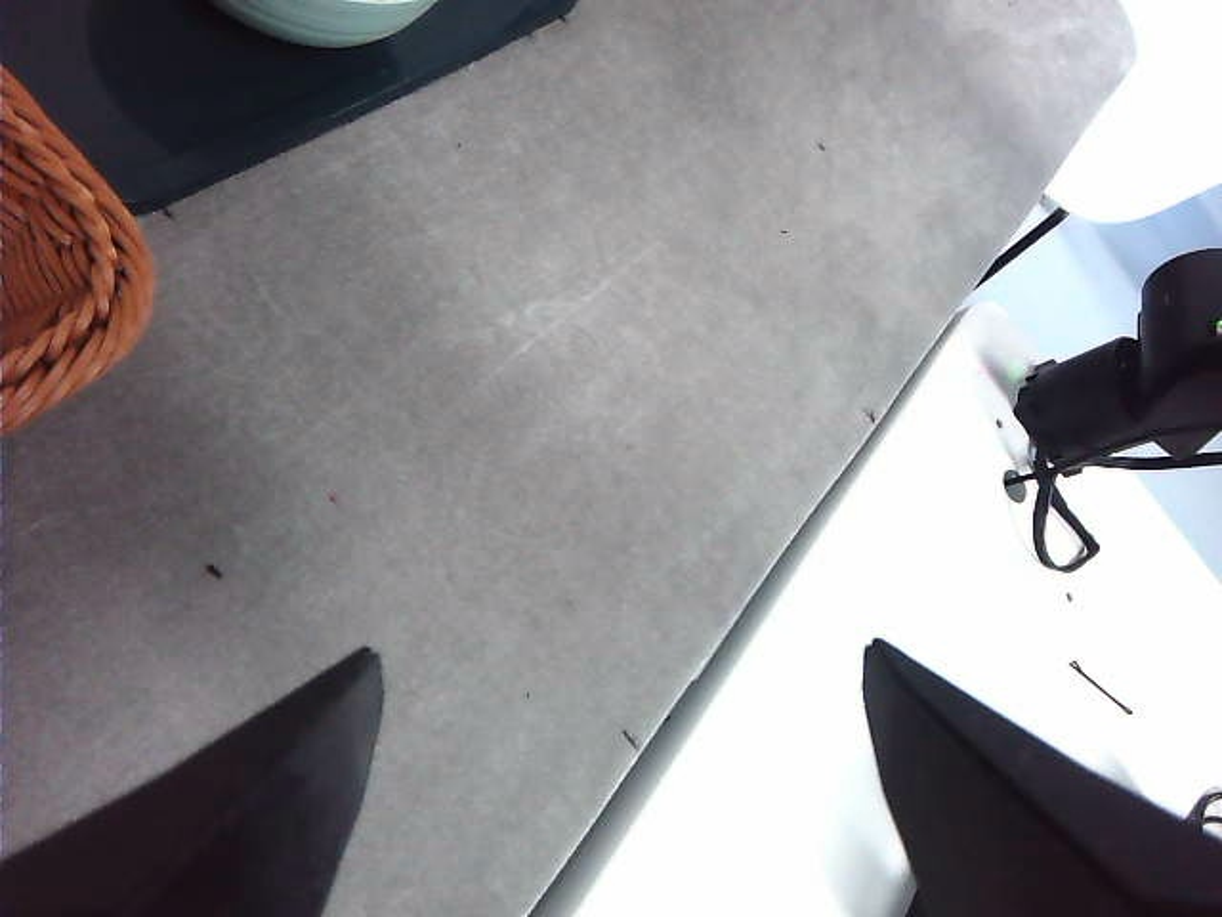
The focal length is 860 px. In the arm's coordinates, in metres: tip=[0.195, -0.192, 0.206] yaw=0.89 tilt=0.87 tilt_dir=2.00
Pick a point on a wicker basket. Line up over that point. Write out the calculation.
Wicker basket: at (73, 253)
Going straight down, the gripper lands at: (354, 759)
Gap right in the picture ≈ -0.098 m
Gap up in the picture ≈ 0.114 m
Picture right, in the arm's axes = (cos(yaw), sin(yaw)) = (cos(0.89), sin(0.89)) = (0.629, 0.777)
Picture up, in the arm's axes = (-sin(yaw), cos(yaw)) = (-0.777, 0.629)
Move = gap right * picture right + gap up * picture up = -0.098 * (0.629, 0.777) + 0.114 * (-0.777, 0.629) = (-0.150, -0.004) m
Goal = tip + move = (0.195, -0.192) + (-0.150, -0.004) = (0.045, -0.196) m
Distance to move = sqrt((-0.150)^2 + (-0.004)^2) = 0.150 m
Lined up before the move (within 0.02 m)? 0.150 >= 0.02, so no
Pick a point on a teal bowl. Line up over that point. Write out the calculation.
Teal bowl: at (325, 33)
Going straight down, the gripper lands at: (354, 759)
Gap right in the picture ≈ -0.048 m
Gap up in the picture ≈ 0.236 m
Picture right, in the arm's axes = (cos(yaw), sin(yaw)) = (cos(0.89), sin(0.89)) = (0.629, 0.777)
Picture up, in the arm's axes = (-sin(yaw), cos(yaw)) = (-0.777, 0.629)
Move = gap right * picture right + gap up * picture up = -0.048 * (0.629, 0.777) + 0.236 * (-0.777, 0.629) = (-0.214, 0.111) m
Goal = tip + move = (0.195, -0.192) + (-0.214, 0.111) = (-0.019, -0.081) m
Distance to move = sqrt((-0.214)^2 + 0.111^2) = 0.241 m
Lined up before the move (within 0.02 m)? 0.241 >= 0.02, so no
